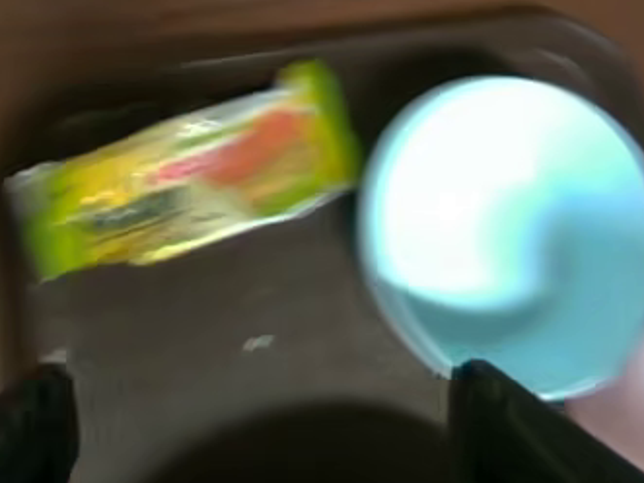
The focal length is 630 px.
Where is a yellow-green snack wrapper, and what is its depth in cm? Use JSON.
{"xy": [187, 189], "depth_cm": 25.9}
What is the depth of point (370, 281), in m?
0.273
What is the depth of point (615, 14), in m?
0.319
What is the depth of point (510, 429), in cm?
6.9
